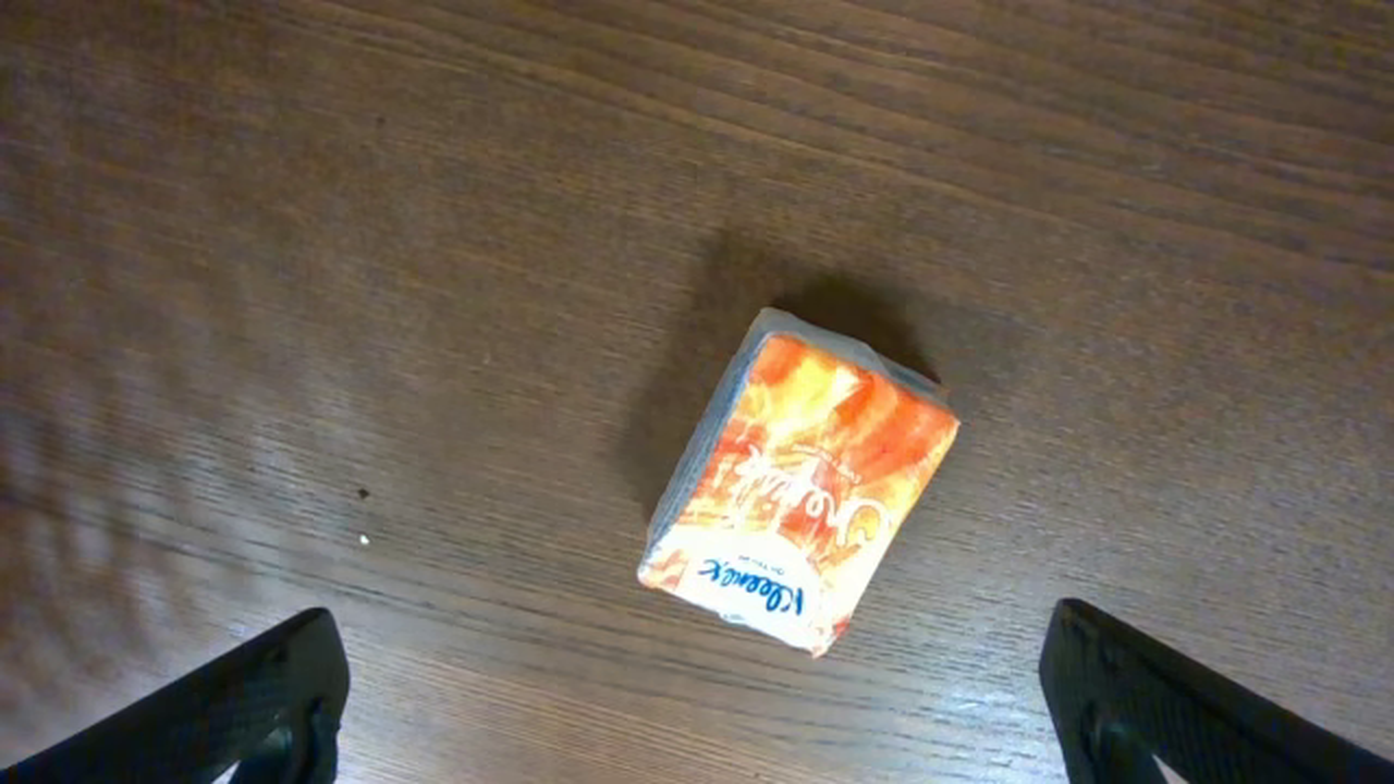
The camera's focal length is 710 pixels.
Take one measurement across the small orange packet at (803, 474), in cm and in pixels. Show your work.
Physical size ~ 7.9 cm
Opposite edges: (728, 622), (868, 349)
Size in pixels = sqrt((868 - 728)**2 + (622 - 349)**2) = 307 px
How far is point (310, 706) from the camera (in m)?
0.09
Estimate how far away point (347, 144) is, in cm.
18.2
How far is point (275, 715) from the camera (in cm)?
7.9
